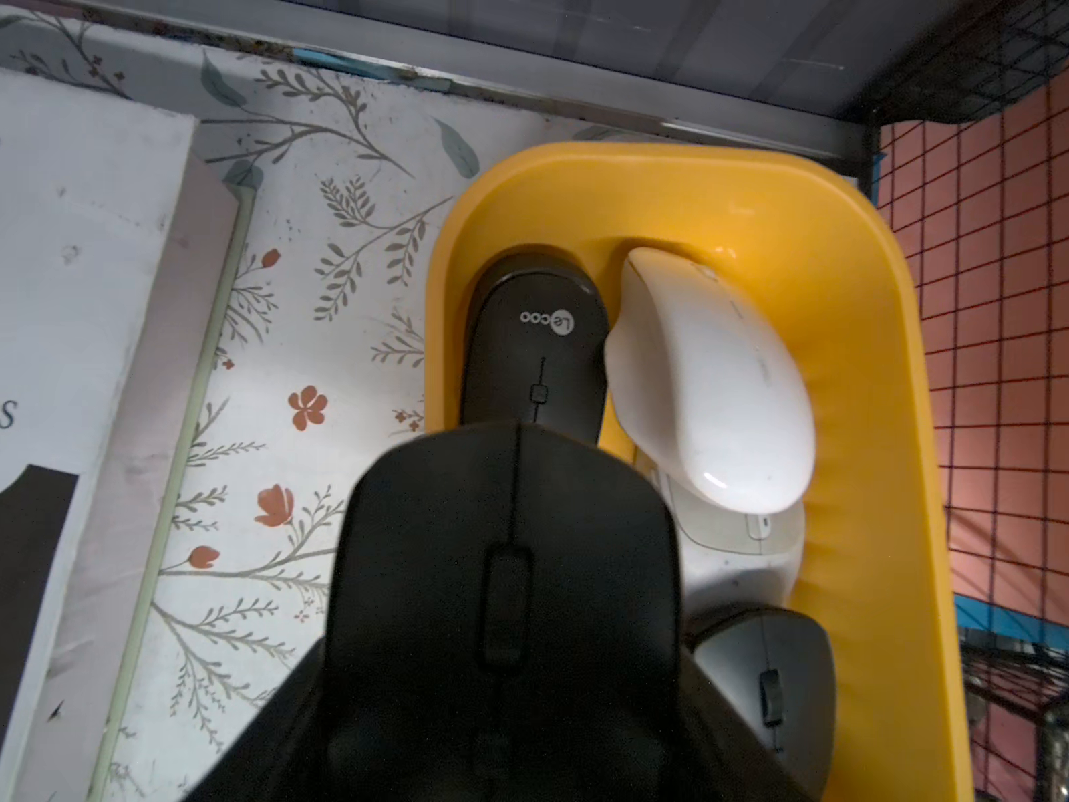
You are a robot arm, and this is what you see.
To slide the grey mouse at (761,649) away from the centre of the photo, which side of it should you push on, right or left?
Left
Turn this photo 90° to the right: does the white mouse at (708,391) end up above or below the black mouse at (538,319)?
Below
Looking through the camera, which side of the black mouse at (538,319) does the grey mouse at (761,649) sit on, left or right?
Right
